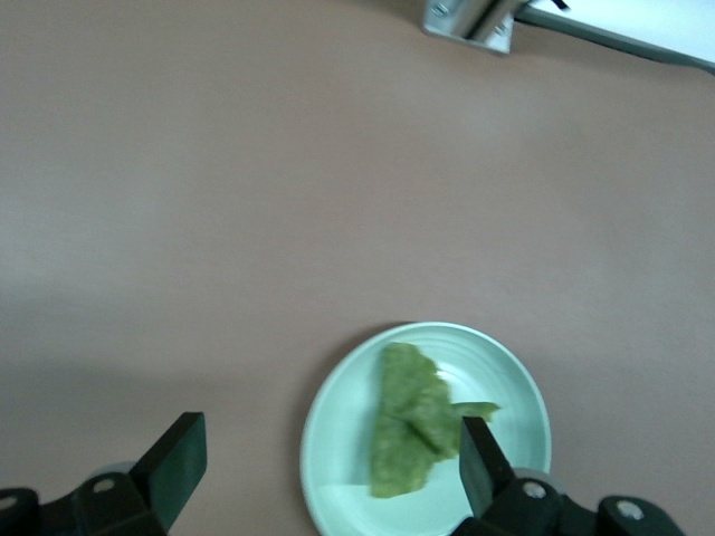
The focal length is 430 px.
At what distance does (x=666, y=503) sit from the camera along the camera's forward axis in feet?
1.28

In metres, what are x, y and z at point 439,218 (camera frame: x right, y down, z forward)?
(0.067, -0.046, 0.369)

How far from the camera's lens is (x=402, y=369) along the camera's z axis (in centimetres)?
33.5

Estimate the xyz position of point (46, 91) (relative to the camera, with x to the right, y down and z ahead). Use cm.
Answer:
(-23.1, -13.4, 31.5)

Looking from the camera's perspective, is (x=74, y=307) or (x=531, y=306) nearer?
(x=74, y=307)

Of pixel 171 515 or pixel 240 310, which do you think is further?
pixel 240 310

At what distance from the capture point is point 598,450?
0.38 metres

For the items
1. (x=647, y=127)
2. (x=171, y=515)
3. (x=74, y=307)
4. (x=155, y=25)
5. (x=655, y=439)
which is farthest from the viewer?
(x=647, y=127)

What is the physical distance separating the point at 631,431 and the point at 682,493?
0.07m

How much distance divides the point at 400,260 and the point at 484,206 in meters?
0.09

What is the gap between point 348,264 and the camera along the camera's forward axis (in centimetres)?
35.0

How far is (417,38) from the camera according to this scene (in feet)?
1.24

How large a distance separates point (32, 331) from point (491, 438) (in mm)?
320

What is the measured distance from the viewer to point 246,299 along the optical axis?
1.091ft

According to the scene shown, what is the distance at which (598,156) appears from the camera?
1.329 feet

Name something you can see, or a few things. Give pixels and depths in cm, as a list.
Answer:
- plate [508,385]: 35.0 cm
- lettuce [410,420]: 32.8 cm

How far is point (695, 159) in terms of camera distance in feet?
1.40

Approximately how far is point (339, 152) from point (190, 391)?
0.22 m
